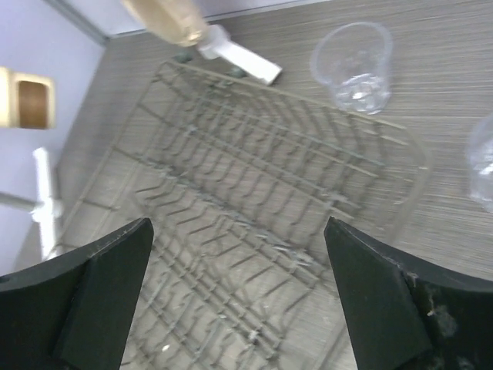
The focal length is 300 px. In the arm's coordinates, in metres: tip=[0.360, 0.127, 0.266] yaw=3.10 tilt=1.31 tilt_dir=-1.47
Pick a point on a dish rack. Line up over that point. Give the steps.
Dish rack: at (239, 167)
Spot straight below the gripper: (343, 276)
Error right in the image ≈ -0.135 m
Error up in the image ≈ 0.171 m
Image right, in the arm's axes = (cos(yaw), sin(yaw)) = (cos(3.10), sin(3.10)) = (-0.999, 0.042)
Image up, in the arm's axes = (-sin(yaw), cos(yaw)) = (-0.042, -0.999)
Move = error right * image right + error up * image up = -0.135 * (-0.999, 0.042) + 0.171 * (-0.042, -0.999) = (0.128, -0.176) m
Target = tip + move = (0.360, 0.127) + (0.128, -0.176) = (0.488, -0.049) m
Distance to move = sqrt(0.128^2 + (-0.176)^2) = 0.218 m
Lined up before moving (within 0.02 m)? 0.218 >= 0.02, so no
